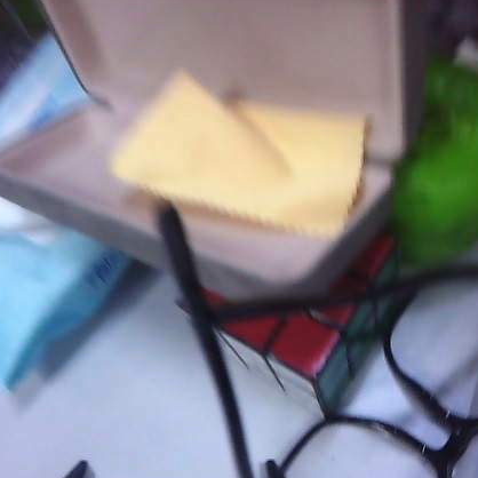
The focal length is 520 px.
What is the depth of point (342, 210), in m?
0.16
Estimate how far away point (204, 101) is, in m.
0.18
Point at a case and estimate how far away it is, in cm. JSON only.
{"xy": [342, 52], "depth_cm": 15.3}
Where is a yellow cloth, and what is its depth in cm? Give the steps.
Location: (277, 166)
Endpoints: (134, 126), (358, 181)
Size in pixels = √((358 - 134)² + (181 - 126)²) = 231 px
True size ≈ 8.2 cm
Distance from the camera = focal length × true size / size in pixels = 520 × 8.2 / 231 = 18.5 cm
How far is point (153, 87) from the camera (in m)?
0.22
